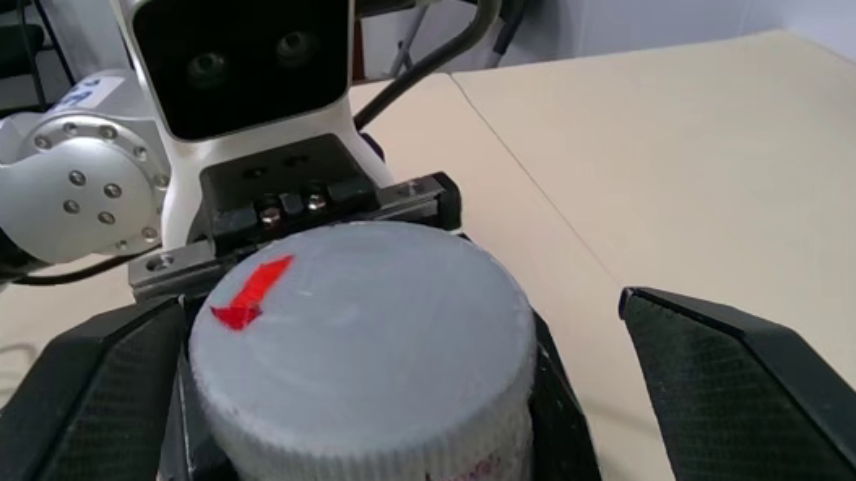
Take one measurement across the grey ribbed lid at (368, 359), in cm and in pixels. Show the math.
Real size ≈ 4.4 cm
Edge pixels: (192, 359), (531, 359)
Size in pixels = 531 − 192 = 339 px
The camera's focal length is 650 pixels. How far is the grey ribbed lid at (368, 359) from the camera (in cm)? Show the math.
Depth = focal length × real size / size in pixels = 650 × 4.4 / 339 = 8.4 cm
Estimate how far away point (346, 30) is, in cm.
12.6
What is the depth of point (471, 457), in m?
0.076
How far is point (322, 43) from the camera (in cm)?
12.6
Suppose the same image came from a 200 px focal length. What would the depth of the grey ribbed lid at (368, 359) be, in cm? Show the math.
Depth = focal length × real size / size in pixels = 200 × 4.4 / 339 = 2.6 cm
